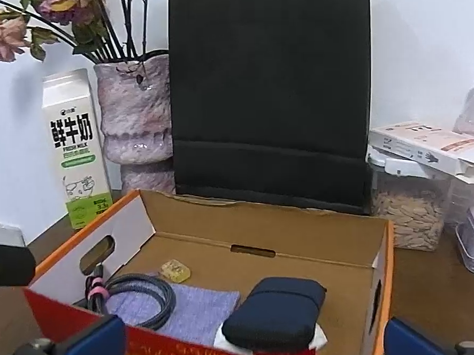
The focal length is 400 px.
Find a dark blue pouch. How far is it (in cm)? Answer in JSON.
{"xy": [277, 313], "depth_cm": 31.9}
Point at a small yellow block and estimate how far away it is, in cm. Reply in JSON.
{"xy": [174, 270], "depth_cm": 45.6}
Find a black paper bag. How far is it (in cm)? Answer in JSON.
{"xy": [269, 91], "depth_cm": 44.6}
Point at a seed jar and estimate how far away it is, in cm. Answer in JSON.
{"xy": [408, 208], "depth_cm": 47.0}
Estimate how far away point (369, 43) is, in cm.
37.5
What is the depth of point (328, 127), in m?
0.440
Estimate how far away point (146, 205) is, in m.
0.525
